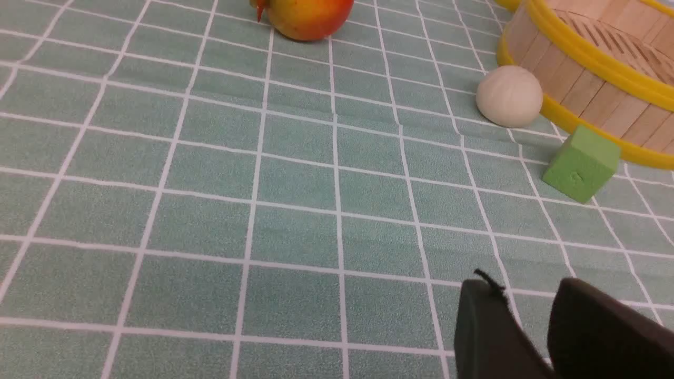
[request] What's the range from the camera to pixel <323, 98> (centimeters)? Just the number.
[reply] 33.7
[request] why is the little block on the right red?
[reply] it isn't red, the little block on the right is green.
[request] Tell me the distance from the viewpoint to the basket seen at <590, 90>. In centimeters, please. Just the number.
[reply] 37.3
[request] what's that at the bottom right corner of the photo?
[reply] the dark gripper
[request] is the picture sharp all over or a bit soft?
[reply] it's a bit soft and grainy, especially toward the top.
